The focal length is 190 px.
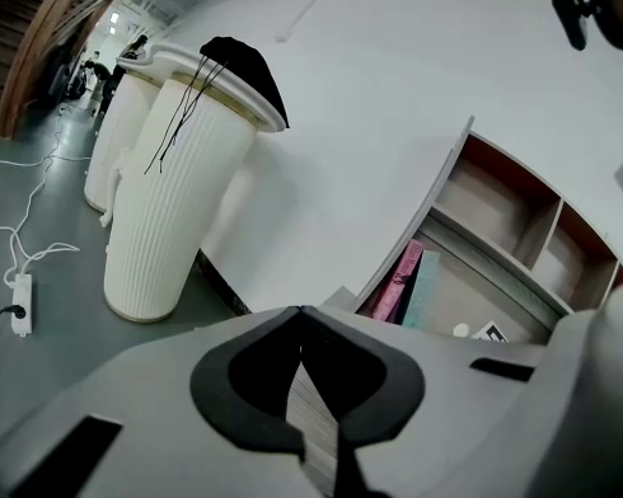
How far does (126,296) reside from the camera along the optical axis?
1.426 ft

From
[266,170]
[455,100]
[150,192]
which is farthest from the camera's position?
[266,170]

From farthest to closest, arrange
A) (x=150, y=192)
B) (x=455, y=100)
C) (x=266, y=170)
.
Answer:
(x=266, y=170) → (x=455, y=100) → (x=150, y=192)

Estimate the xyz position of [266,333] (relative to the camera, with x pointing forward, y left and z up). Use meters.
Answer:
(0.082, 0.019, -0.038)

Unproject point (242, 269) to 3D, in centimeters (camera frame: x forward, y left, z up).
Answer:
(79.4, 29.4, -9.5)

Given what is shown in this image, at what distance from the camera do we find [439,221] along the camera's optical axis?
0.488 meters

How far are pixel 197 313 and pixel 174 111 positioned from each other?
70.6 cm

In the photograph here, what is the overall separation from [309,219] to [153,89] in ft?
2.856

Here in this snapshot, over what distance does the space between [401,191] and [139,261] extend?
2.530 ft

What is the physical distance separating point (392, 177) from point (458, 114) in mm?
314

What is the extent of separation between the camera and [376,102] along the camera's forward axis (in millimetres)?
538

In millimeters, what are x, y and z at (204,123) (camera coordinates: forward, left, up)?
(302, 219, 250)

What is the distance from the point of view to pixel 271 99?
0.350 meters

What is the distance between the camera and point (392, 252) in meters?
0.507

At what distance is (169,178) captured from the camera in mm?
333

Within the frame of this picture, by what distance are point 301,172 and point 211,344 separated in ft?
2.235

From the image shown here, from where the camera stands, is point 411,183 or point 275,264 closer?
point 411,183

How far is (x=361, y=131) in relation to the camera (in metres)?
0.572

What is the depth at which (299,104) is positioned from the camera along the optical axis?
65.7 centimetres

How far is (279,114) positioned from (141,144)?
0.331 m

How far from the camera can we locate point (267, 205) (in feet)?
2.411

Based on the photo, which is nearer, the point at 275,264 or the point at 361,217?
the point at 361,217
